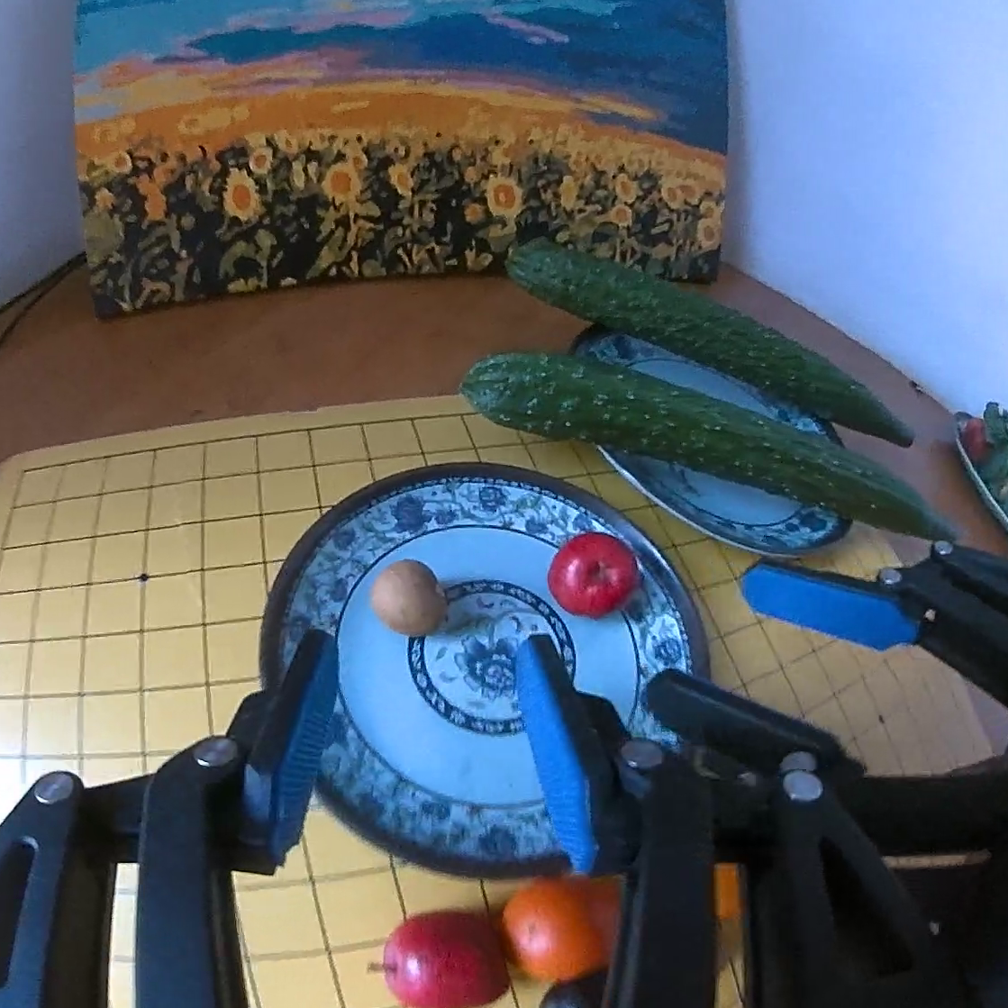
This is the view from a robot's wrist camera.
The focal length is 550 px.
Of the yellow gridded board and the sunflower painting, the one farther from the camera is the sunflower painting.
From where the picture was taken, the blue patterned plate at (428, 770) is about 6 in away.
To grasp the red apple at (593, 575), the gripper must open about 1 in.
